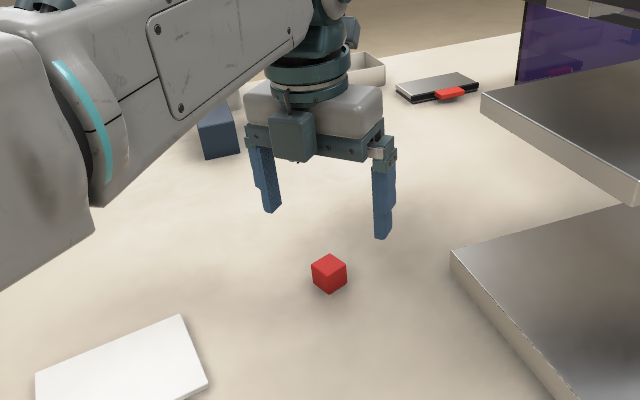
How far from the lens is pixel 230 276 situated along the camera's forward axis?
556mm

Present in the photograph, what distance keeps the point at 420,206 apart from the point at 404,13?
471.7 centimetres

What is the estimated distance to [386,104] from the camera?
3.085 feet

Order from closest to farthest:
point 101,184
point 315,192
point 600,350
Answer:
1. point 101,184
2. point 600,350
3. point 315,192

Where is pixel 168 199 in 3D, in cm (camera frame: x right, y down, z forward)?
(-22.3, -0.1, 71.3)

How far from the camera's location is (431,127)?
0.836m

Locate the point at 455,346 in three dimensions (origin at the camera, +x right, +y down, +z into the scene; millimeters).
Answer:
(124, 134, 445)

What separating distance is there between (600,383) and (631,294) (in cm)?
11.4

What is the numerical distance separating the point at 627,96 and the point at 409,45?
3.777 meters

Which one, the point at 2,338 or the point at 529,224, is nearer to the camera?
the point at 2,338

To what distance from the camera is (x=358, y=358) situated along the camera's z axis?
1.456 feet

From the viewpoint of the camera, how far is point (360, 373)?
1.411 feet

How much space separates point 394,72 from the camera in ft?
3.582

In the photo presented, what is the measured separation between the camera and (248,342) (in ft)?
1.547

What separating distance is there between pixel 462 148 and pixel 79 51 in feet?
2.215

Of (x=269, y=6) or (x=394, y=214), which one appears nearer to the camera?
(x=269, y=6)

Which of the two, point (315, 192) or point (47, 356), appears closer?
point (47, 356)

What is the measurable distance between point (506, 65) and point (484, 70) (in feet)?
0.186

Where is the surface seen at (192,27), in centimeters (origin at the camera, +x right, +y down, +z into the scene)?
(-5.6, -7.6, 21.5)

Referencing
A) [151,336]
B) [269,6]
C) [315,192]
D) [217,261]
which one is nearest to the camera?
[269,6]

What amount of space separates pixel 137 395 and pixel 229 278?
163 mm

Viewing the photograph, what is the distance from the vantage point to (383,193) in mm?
407

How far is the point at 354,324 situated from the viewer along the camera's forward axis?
479mm
